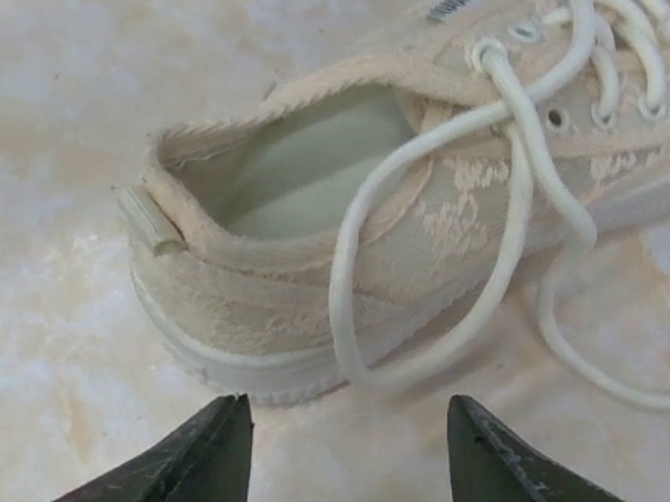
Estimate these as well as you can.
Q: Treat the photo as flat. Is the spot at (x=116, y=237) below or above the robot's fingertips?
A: above
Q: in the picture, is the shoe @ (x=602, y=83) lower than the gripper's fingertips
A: no
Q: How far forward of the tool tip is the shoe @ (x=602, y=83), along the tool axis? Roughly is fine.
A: 81 millimeters
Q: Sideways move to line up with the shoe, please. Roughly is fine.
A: right by 68 millimeters
